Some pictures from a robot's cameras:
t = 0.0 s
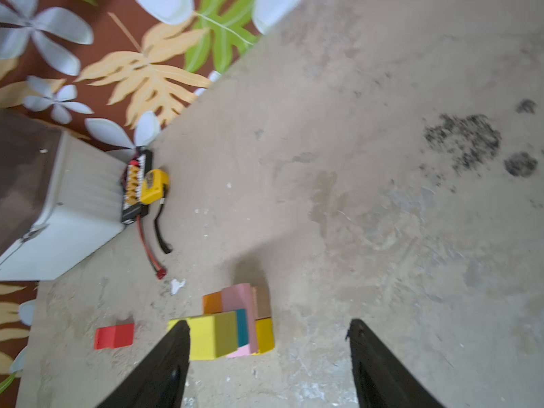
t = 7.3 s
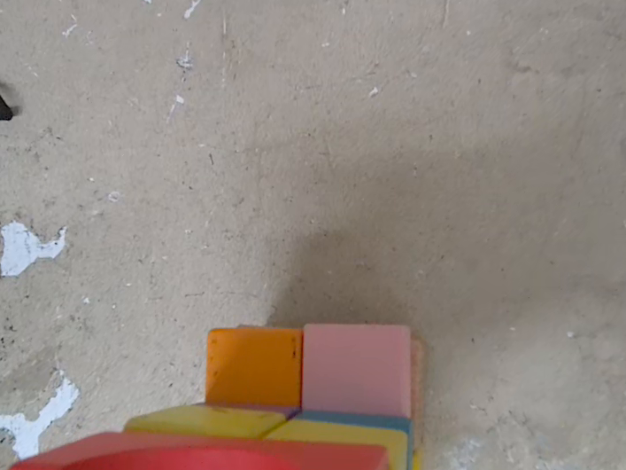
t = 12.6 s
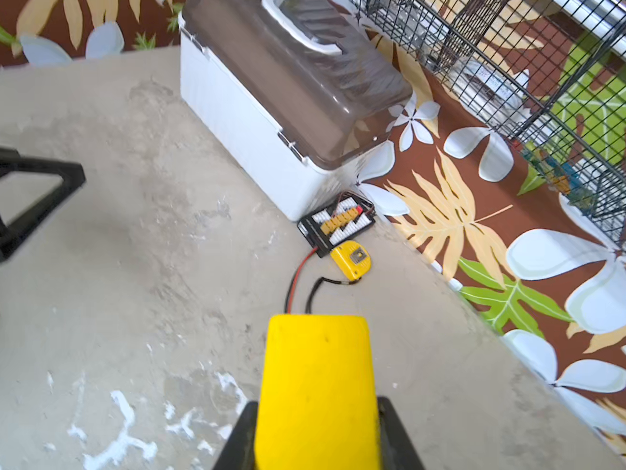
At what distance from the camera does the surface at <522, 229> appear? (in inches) 20.4
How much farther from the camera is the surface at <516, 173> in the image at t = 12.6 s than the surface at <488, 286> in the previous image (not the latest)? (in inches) 11.3
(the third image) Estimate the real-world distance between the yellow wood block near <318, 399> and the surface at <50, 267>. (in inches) 16.3
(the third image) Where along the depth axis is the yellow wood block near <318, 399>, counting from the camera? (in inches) 3.2
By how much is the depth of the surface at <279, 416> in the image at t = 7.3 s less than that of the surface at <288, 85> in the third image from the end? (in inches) 7.3
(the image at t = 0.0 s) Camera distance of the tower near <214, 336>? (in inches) 7.2
